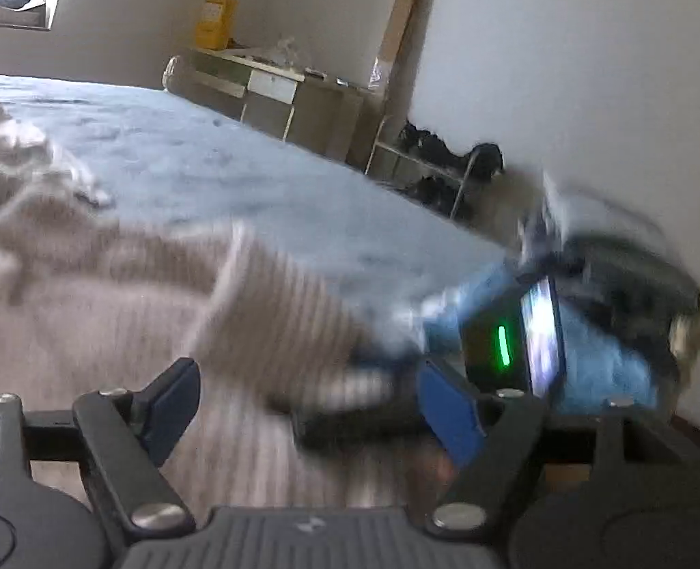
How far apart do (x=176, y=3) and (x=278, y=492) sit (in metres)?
2.54

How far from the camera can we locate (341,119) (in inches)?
88.16

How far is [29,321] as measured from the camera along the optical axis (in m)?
0.30

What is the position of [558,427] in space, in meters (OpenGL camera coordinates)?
(0.041, -0.028, -0.091)

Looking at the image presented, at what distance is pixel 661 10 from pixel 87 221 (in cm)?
211.5

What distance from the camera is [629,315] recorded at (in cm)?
57.7

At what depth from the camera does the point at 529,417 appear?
3.68 inches

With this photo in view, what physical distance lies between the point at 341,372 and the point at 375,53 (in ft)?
7.30

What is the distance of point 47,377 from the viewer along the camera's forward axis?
10.51 inches

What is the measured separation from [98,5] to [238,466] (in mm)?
2373

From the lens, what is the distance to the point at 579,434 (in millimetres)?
89

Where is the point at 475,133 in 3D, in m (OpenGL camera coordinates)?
(0.541, 0.632, -2.077)

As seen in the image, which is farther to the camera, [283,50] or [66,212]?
[283,50]

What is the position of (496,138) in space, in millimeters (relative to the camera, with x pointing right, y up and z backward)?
(618, 601, -2031)

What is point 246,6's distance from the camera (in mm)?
2436

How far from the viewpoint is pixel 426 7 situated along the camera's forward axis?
2116 millimetres

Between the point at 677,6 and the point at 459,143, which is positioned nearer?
the point at 677,6

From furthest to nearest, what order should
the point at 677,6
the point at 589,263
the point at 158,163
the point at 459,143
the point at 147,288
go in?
the point at 459,143, the point at 677,6, the point at 158,163, the point at 589,263, the point at 147,288

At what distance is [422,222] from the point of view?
100.1cm

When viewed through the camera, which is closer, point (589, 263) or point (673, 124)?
point (589, 263)

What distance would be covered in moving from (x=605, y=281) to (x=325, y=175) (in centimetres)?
68.9

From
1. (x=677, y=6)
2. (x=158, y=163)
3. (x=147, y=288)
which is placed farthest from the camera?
(x=677, y=6)

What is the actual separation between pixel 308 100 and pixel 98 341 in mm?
1935
